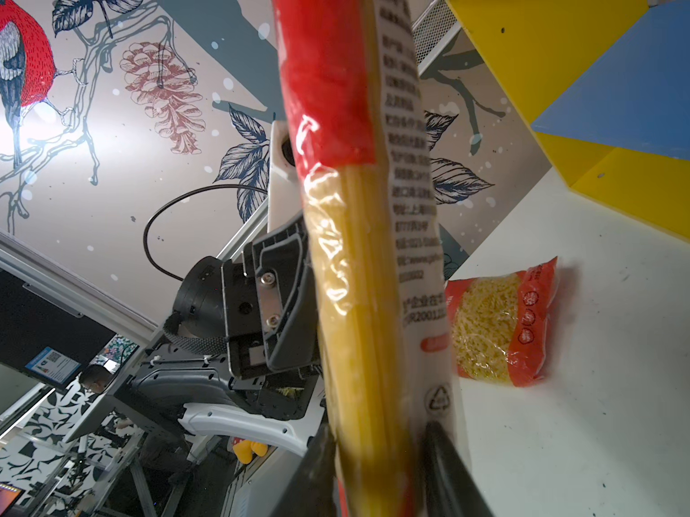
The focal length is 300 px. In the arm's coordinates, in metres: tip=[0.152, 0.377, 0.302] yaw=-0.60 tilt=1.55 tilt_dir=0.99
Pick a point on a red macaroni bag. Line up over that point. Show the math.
Red macaroni bag: pixel (496, 307)
Where the gripper would land: (375, 437)
Gap right in the picture ≈ 0.015 m
Gap up in the picture ≈ 0.305 m
Picture right, in the arm's axes = (cos(yaw), sin(yaw)) = (cos(-0.60), sin(-0.60)) = (0.825, -0.565)
Picture up, in the arm's axes = (-sin(yaw), cos(yaw)) = (0.565, 0.825)
Move = gap right * picture right + gap up * picture up = 0.015 * (0.825, -0.565) + 0.305 * (0.565, 0.825) = (0.185, 0.243) m
Goal = tip + move = (0.152, 0.377) + (0.185, 0.243) = (0.337, 0.620) m
Length of the move = sqrt(0.185^2 + 0.243^2) = 0.305 m
Lined up before moving (within 0.02 m)? 0.305 >= 0.02, so no
